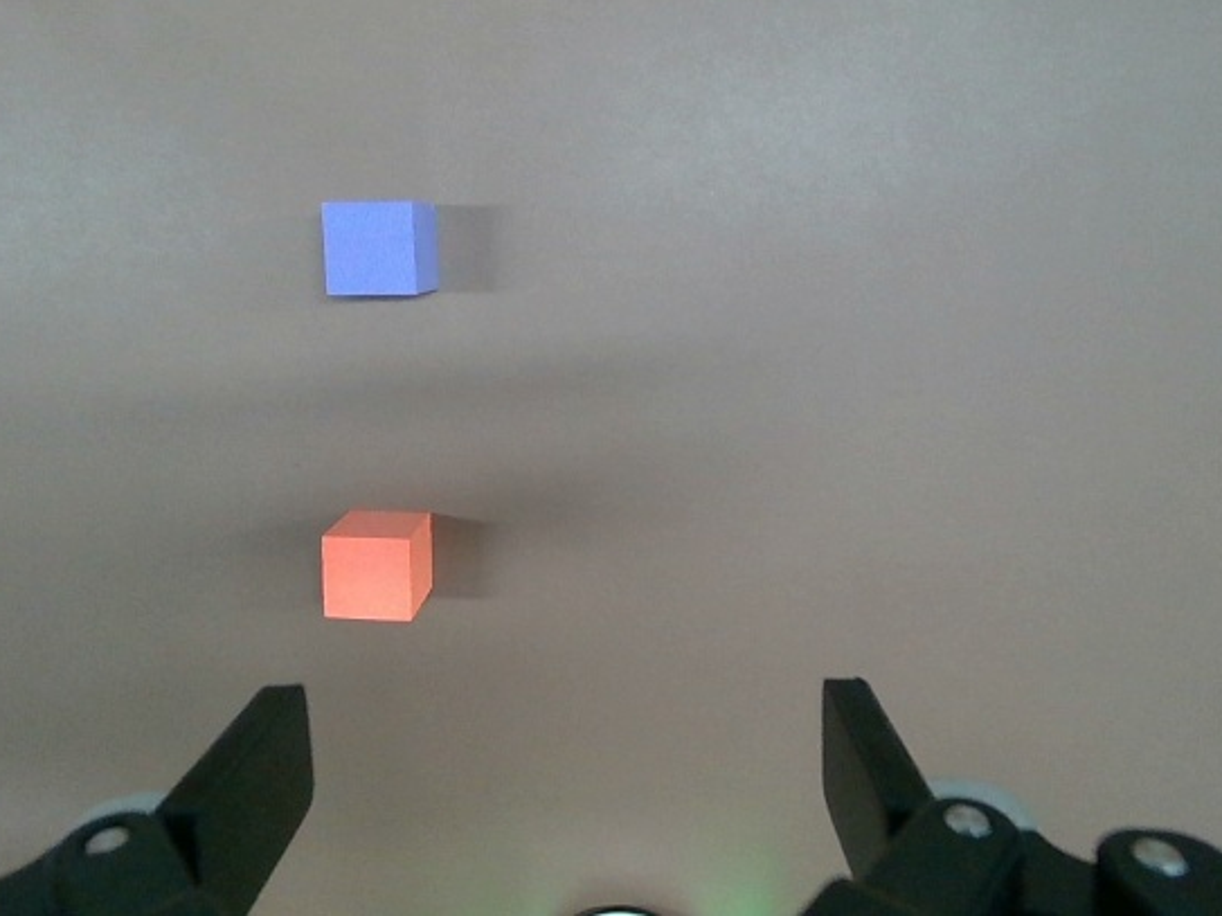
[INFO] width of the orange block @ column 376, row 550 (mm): 75
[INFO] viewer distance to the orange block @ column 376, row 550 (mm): 602
